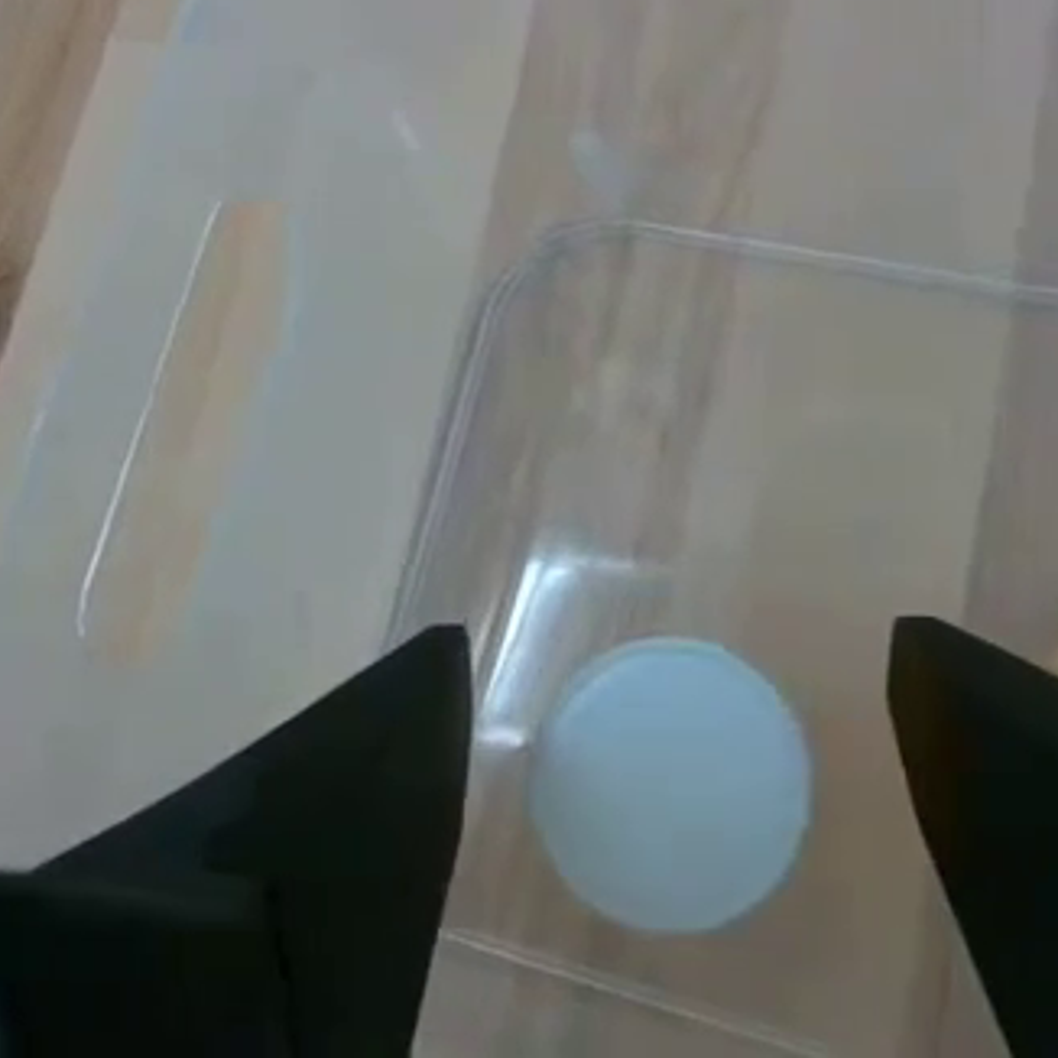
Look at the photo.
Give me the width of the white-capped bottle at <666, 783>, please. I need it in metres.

I'd estimate 0.026 m.

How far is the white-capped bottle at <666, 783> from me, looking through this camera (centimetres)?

Somewhere near 9.8 cm.

